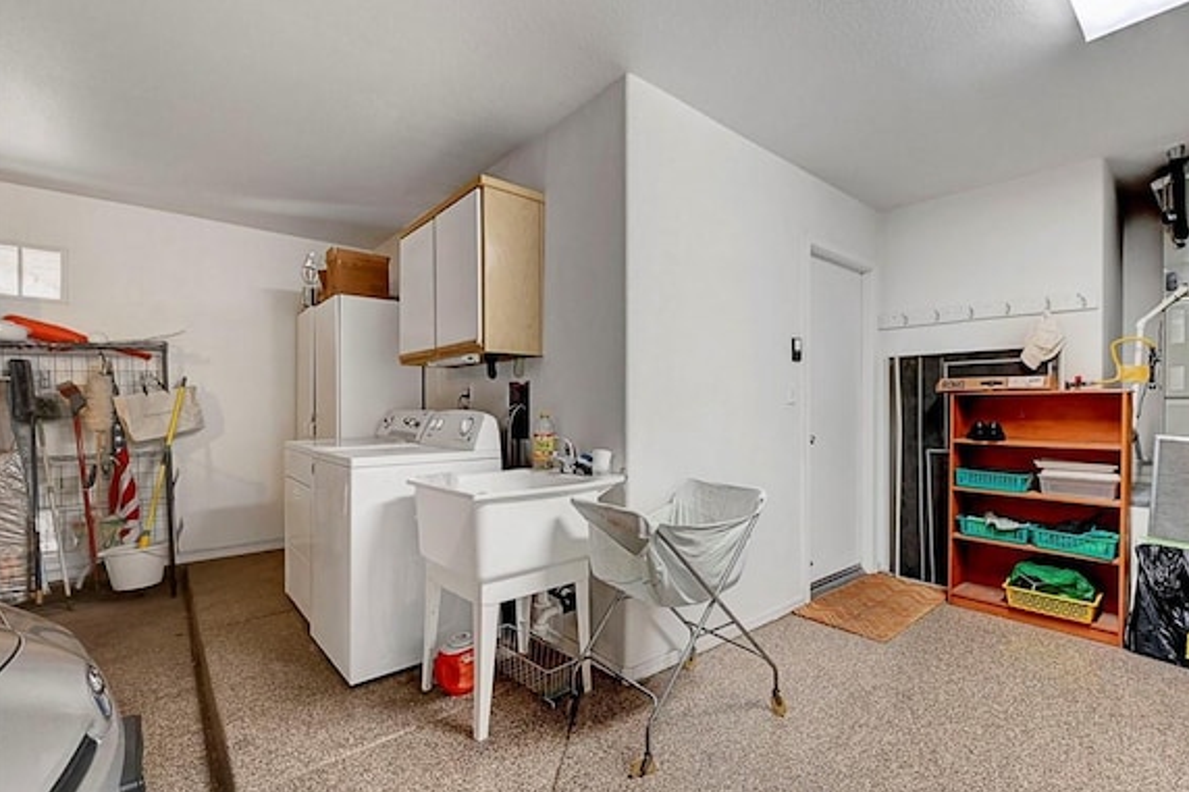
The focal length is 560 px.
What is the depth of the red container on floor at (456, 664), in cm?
218.4
